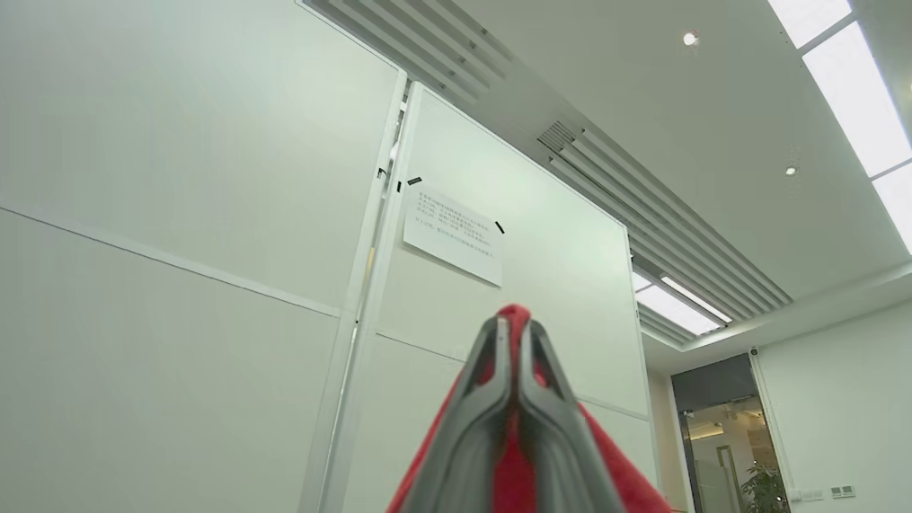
The longest measurement of the paper notice is around twenty-nine centimetres.
Seen from the camera, the paper notice lies at a depth of one hundred fourteen centimetres.
